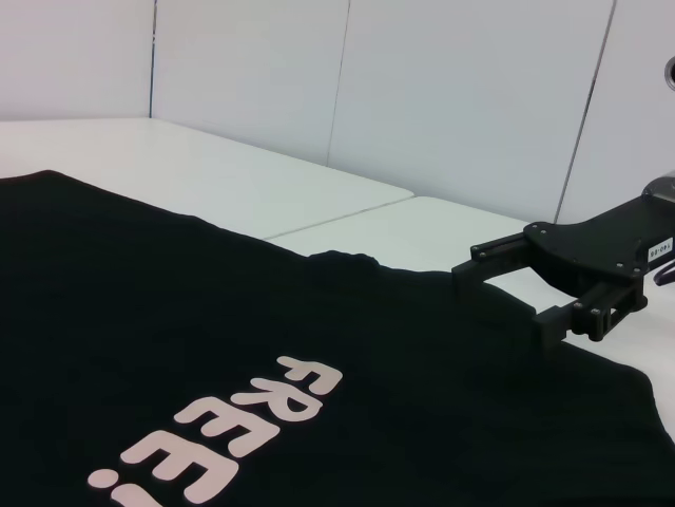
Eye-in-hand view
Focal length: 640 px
Judging by depth only, is the spot at pixel <550, 51> nearer to the viewer than the spot at pixel <243, 160>?
(a) Yes (b) No
Answer: (a) Yes
Which sits closer to the camera, the spot at pixel <360, 110> or the spot at pixel <611, 399>, in this frame?
(a) the spot at pixel <360, 110> (b) the spot at pixel <611, 399>
Answer: (b) the spot at pixel <611, 399>
Along the viewing direction, how far away is the spot at pixel <285, 92>?
(a) 1001mm (b) 1862mm
Answer: (a) 1001mm
The spot at pixel <123, 336> is how far from the camera?
(a) 836mm (b) 207mm (c) 416mm
Answer: (c) 416mm
Quick one: depth of the spot at pixel <431, 265>?
(a) 3064mm (b) 1399mm (c) 639mm
Answer: (c) 639mm
